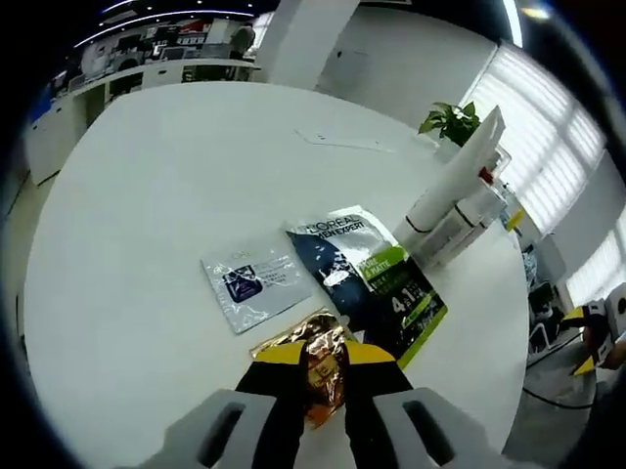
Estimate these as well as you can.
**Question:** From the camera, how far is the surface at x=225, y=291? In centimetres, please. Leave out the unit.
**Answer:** 12.5

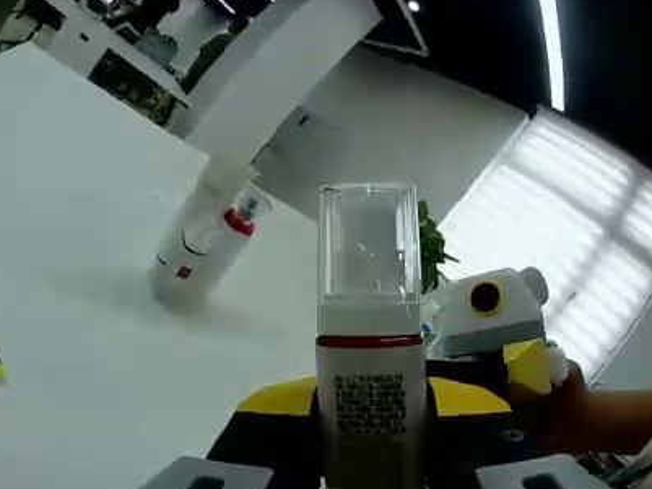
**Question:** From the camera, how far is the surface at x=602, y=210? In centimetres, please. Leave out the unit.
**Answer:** 196.4

